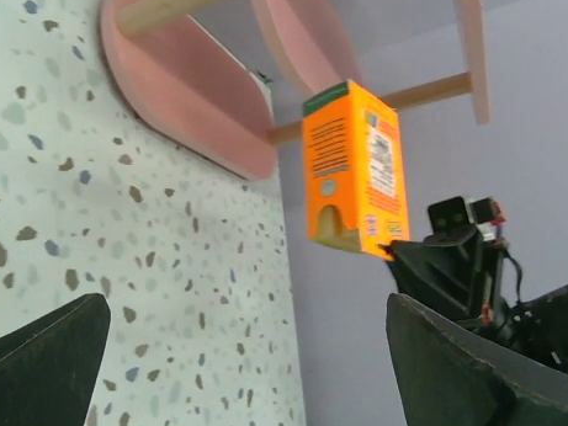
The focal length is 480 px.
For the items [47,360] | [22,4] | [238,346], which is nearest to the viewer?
[47,360]

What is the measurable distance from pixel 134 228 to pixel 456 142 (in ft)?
1.86

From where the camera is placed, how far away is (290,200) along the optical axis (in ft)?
2.99

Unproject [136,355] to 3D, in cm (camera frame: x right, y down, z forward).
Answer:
(-14.5, 13.9, 46.2)

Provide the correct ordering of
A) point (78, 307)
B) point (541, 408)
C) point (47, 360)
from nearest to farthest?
point (541, 408) < point (47, 360) < point (78, 307)

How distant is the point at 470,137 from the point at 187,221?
1.648ft

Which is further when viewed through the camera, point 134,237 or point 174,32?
point 174,32

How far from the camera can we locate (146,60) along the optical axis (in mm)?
522

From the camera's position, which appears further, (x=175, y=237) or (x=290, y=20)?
(x=175, y=237)

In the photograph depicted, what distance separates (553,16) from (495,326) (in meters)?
0.62

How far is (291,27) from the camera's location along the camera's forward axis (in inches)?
18.53

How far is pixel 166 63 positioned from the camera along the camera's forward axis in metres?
0.56

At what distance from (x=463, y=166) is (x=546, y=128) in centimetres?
13.5

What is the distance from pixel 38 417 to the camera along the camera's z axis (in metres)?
0.10

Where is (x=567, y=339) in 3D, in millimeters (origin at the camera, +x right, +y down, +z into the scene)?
(237, 106, 403)

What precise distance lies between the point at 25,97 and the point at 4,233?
121 millimetres

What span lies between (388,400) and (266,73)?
0.64 meters

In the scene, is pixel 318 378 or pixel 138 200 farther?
pixel 318 378

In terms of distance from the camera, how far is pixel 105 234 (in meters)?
0.46

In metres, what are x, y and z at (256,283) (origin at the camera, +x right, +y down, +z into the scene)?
(-0.042, 0.108, 0.730)

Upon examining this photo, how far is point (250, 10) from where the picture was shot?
758mm

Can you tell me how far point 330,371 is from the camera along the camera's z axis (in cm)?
83.9

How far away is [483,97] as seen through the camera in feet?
1.83
